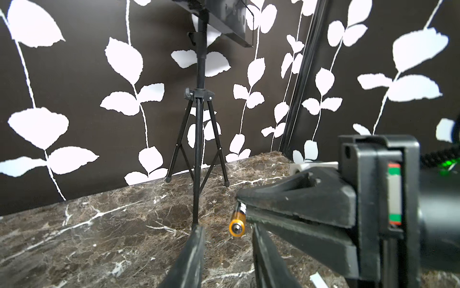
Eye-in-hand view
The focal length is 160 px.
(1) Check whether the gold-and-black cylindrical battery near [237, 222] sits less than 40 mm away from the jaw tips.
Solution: yes
